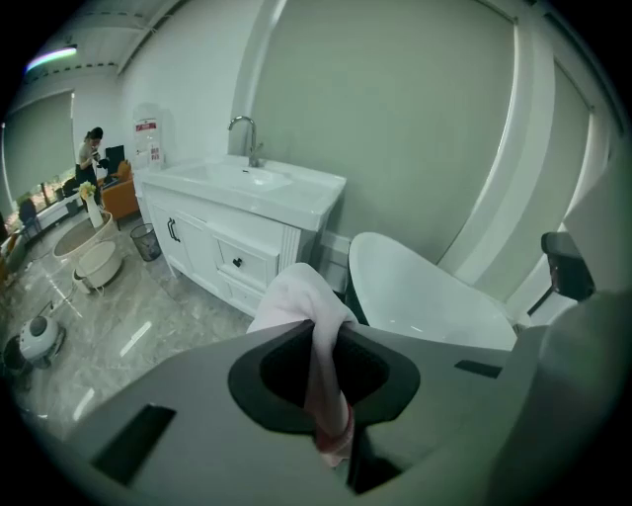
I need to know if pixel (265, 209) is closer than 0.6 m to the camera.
Yes

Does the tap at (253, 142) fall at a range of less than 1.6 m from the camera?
Yes

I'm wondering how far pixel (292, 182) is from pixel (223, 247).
About 0.412 m

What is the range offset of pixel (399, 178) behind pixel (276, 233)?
About 0.373 m

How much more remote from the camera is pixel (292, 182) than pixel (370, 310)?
About 0.352 m

